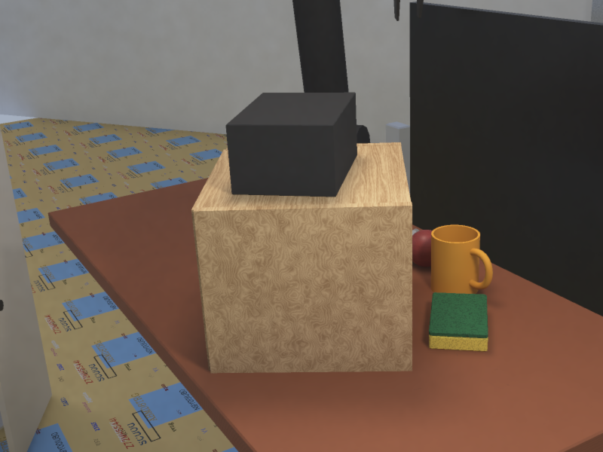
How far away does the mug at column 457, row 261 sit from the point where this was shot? It's about 111.5 cm away.
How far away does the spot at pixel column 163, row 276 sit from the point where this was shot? It's about 125.7 cm away.
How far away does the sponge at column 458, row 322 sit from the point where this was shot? It's about 102.2 cm away.
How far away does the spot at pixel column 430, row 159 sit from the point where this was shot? It's about 190.6 cm away.
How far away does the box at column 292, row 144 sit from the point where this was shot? It's about 91.7 cm away.
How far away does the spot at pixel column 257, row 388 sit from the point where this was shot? It's about 95.1 cm away.
